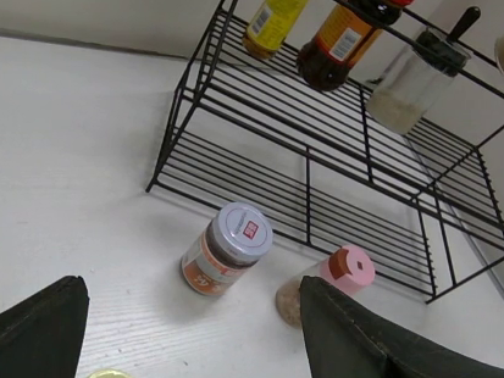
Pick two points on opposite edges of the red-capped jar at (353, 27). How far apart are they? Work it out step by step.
Physical span ≈ 5.5 cm
Edges: (333, 10), (372, 43)
Span in the image = √((372 - 333)² + (43 - 10)²) = 51 px
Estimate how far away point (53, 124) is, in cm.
54.3
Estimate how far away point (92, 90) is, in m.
0.603
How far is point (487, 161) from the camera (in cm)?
85.2
